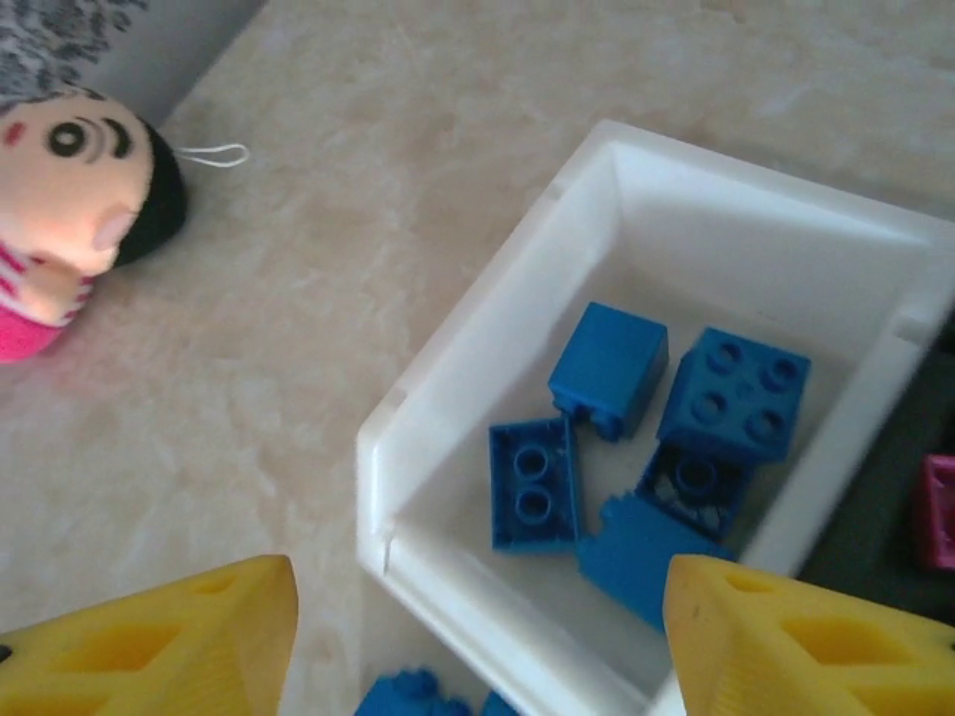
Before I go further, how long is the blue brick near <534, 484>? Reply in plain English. About 4.8 centimeters, I think.
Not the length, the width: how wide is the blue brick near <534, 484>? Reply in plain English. My estimate is 3.3 centimeters.
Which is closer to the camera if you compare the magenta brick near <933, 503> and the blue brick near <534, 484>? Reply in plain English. The magenta brick is in front.
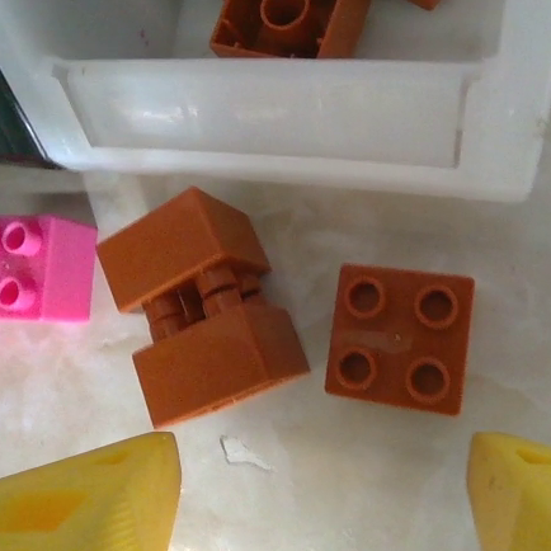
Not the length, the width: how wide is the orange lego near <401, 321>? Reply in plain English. My estimate is 3.0 centimeters.
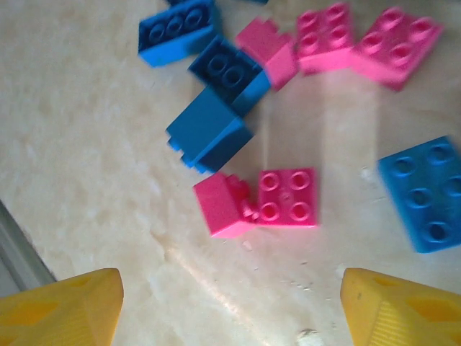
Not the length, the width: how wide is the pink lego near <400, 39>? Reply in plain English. My estimate is 3.2 centimeters.
